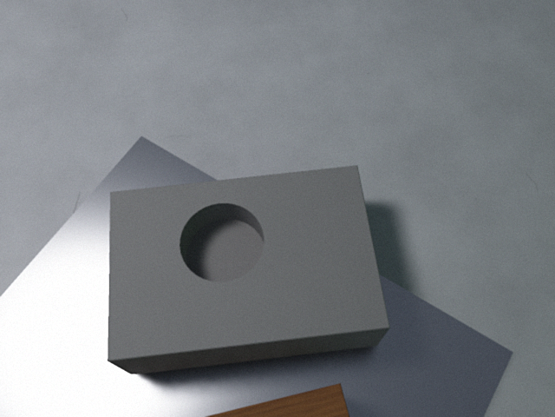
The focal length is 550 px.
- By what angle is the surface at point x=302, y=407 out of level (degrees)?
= 0
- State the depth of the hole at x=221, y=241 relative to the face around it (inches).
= 1
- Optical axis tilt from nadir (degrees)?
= 25
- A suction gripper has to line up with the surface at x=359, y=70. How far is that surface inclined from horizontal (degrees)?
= 0
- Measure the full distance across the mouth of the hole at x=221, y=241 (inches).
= 2
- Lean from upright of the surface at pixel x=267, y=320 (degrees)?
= 90
